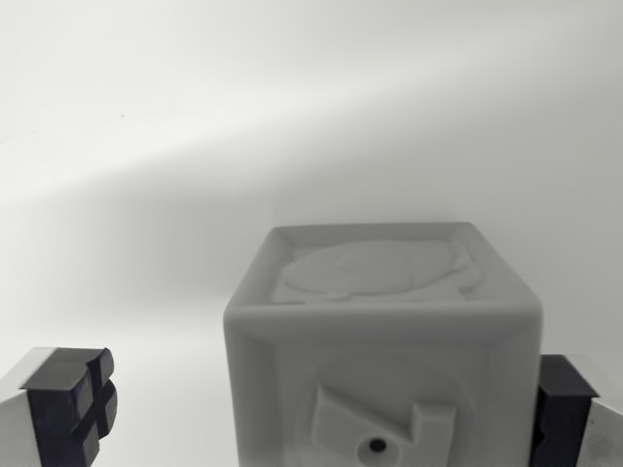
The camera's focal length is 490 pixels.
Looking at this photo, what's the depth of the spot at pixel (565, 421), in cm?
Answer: The depth is 8.9 cm.
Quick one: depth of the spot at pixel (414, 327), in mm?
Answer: 84 mm or so.
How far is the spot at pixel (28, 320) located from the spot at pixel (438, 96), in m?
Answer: It's about 0.126 m.
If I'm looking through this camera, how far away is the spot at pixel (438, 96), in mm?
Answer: 122 mm from the camera.
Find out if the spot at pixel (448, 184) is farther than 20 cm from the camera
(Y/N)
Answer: N.
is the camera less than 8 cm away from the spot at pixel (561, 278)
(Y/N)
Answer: N.
